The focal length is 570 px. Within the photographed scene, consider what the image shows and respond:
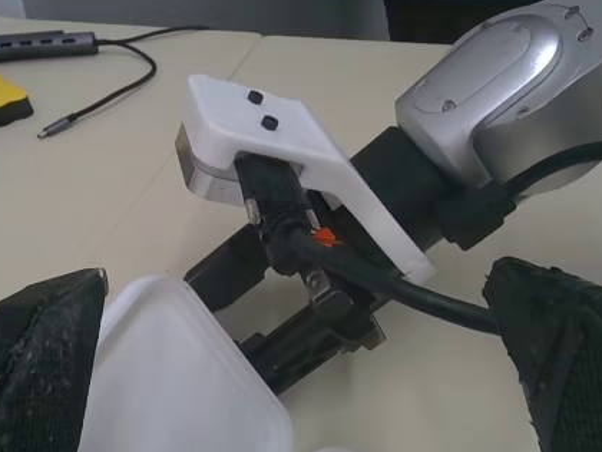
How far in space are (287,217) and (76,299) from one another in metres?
0.07

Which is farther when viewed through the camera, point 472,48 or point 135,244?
point 135,244

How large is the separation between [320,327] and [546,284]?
0.12 m

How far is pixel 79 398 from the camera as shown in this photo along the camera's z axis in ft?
0.28

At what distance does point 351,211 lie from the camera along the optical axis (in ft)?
0.61

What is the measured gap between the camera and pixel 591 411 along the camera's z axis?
75 millimetres

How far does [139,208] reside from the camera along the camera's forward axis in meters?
0.35

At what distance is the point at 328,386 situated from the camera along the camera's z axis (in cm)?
24.1

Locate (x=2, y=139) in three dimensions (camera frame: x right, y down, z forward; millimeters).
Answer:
(-234, -68, 425)

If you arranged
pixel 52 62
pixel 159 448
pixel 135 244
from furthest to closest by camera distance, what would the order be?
pixel 52 62 → pixel 135 244 → pixel 159 448

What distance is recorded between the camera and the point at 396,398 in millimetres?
237

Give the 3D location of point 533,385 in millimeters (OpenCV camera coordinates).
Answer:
(36, 25, 89)

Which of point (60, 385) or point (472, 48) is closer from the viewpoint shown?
point (60, 385)

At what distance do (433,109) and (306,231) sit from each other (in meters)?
0.08

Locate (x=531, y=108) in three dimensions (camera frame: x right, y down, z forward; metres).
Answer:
(0.073, -0.037, 0.185)

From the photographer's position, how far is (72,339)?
0.265 feet

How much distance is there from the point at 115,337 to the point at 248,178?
0.194 feet

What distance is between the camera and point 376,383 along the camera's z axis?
0.24 metres

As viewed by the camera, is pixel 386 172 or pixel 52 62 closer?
pixel 386 172

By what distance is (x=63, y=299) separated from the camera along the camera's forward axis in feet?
0.26

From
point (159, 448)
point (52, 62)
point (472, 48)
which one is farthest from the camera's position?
point (52, 62)

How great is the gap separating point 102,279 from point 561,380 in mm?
75

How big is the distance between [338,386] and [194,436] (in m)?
0.08
